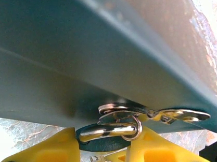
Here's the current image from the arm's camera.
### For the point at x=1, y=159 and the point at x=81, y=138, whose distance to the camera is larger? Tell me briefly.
It would be the point at x=1, y=159.

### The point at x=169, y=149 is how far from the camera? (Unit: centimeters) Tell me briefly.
Maybe 7.4 centimetres.

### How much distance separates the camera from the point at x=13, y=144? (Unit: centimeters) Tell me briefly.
That's 14.5 centimetres.

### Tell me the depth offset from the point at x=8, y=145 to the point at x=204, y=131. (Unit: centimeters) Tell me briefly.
Estimated 37.9 centimetres.

